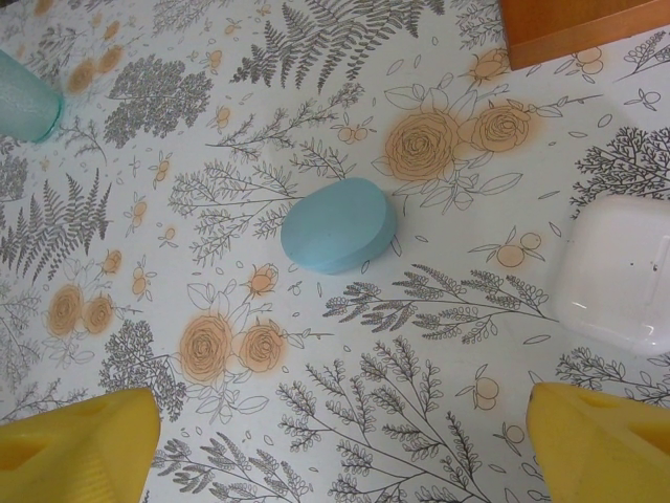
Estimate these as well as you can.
What is the true 3D distance from the teal cup seen at 23,100 to the pale blue rounded case seen at 339,224?
approx. 0.35 metres
What is the true 3D distance from the surface at 115,161 to the surface at 352,49?
approx. 0.22 metres
What is the true 3D distance from the surface at 626,194 to the surface at 276,243?
approx. 0.18 metres
What is the true 3D distance from the surface at 258,336 to the surface at 442,228?
approx. 0.12 metres
Is the surface at 442,228 set back farther from the camera than the teal cup seen at 23,100? (yes/no)
no
Which of the pale blue rounded case seen at 339,224 or the surface at 258,336 is the shorter distance from the camera?
the pale blue rounded case seen at 339,224
